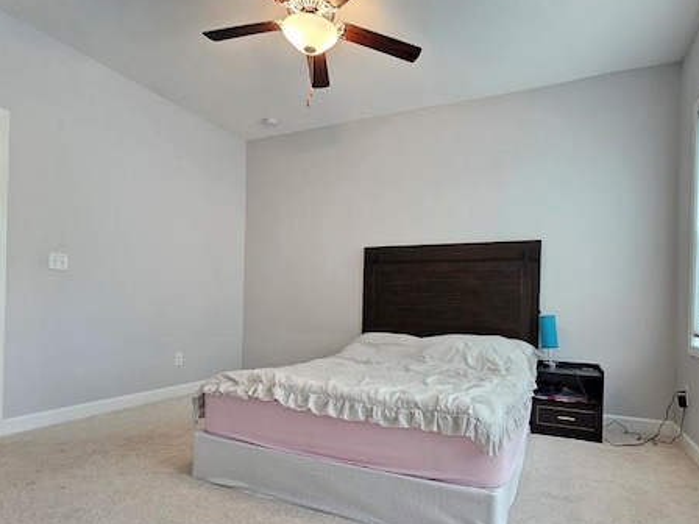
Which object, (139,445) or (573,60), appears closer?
(139,445)

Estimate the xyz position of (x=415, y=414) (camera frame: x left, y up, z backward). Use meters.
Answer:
(-0.27, -0.61, -1.61)

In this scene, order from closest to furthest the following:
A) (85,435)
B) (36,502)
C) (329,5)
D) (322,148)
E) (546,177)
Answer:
1. (36,502)
2. (329,5)
3. (85,435)
4. (546,177)
5. (322,148)

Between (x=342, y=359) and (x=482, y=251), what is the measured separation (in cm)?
153

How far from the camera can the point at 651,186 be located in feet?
10.2

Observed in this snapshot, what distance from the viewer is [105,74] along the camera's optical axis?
11.8 ft

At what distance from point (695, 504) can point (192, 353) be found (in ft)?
13.2

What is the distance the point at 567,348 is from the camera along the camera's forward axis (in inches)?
126

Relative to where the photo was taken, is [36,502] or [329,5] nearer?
[36,502]

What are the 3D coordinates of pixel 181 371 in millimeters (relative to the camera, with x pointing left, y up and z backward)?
(1623, -1096, -4100)

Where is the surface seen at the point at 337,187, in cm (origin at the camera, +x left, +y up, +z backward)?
(10, 72, -439)

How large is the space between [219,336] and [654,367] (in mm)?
3993

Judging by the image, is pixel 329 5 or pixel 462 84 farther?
pixel 462 84

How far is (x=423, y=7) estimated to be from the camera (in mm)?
2674

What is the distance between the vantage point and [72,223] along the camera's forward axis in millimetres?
3312

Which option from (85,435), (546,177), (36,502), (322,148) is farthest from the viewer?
(322,148)

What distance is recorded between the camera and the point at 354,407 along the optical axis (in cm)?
174

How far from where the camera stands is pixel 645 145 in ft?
10.4

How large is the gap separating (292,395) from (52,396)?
227 cm

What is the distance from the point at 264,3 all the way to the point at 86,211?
2017 millimetres

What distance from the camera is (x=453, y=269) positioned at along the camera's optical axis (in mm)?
3676

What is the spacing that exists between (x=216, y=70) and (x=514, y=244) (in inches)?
108

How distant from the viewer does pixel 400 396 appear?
1676 mm
